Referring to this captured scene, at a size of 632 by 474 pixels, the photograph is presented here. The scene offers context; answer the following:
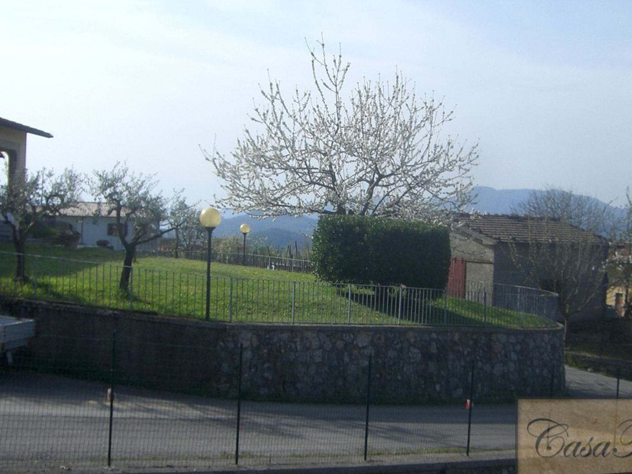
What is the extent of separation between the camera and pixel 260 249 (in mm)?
32351

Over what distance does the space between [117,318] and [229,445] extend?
603 centimetres

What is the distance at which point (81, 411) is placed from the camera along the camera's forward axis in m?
10.6

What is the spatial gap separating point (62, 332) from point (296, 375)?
5000mm

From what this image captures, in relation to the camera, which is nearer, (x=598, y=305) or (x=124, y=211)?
(x=124, y=211)

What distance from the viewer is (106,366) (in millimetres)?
14449

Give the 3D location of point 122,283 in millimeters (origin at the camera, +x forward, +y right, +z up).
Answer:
(16296, -4290, -1020)

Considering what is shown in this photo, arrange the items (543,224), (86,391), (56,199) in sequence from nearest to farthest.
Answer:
(86,391), (56,199), (543,224)

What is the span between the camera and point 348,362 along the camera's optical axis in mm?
15883

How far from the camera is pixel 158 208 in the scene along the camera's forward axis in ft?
63.3

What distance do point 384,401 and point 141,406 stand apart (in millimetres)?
6159

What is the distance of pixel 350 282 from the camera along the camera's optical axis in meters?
19.3

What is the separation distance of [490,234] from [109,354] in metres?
21.4

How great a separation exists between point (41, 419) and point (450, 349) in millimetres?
10009

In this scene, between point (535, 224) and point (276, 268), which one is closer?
point (276, 268)

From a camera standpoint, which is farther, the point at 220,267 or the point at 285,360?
the point at 220,267

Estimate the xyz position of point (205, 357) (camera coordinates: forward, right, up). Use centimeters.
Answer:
(1496, -226, -245)

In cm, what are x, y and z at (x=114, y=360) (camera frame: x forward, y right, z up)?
(942, -258, -159)

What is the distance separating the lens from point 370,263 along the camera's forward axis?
19.0m

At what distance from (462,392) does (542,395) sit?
2.81 meters

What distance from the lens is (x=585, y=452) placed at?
1164 cm

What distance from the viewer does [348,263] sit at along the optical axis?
19.2 metres

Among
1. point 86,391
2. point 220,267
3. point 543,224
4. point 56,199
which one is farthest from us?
point 543,224
